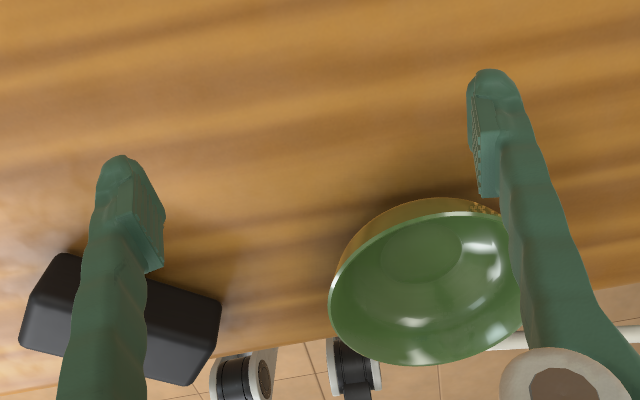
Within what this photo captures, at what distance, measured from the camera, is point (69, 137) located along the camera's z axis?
0.275 metres

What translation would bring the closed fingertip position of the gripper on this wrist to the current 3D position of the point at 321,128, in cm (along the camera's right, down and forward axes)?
(0.7, -2.5, 10.6)

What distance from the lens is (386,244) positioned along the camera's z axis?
33.1 cm

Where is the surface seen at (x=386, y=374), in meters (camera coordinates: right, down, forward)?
(0.251, 0.657, 1.667)

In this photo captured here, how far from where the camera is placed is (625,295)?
1486mm

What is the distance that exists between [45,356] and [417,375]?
1522 mm

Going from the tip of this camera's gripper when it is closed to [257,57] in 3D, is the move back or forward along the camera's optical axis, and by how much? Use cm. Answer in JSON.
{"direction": "forward", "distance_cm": 7.8}

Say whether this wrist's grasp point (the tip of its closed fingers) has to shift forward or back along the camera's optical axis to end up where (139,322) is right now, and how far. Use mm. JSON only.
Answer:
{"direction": "back", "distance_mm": 53}

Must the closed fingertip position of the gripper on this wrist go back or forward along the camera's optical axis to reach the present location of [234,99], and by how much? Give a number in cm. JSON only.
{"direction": "forward", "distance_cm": 9.2}

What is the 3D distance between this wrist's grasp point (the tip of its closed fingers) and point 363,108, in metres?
0.111

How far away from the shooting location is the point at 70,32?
24.1cm

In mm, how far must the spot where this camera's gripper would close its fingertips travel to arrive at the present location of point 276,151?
116

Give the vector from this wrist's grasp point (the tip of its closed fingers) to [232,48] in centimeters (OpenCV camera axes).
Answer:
(-4.4, -6.5, 7.5)

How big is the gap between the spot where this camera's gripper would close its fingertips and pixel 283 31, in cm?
10.3

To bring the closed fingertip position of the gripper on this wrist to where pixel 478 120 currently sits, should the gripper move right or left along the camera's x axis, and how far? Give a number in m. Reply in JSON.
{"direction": "right", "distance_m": 0.055}

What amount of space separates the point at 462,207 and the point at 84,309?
21.6cm

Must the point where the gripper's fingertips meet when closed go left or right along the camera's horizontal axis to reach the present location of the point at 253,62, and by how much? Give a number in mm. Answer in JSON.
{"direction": "left", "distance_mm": 33}

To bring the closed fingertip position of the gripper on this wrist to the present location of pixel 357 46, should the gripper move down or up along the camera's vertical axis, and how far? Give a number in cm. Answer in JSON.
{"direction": "up", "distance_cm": 6.8}

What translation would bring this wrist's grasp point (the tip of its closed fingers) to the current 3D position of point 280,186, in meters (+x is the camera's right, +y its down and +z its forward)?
(-0.022, 0.011, 0.129)

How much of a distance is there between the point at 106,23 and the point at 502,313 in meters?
0.325
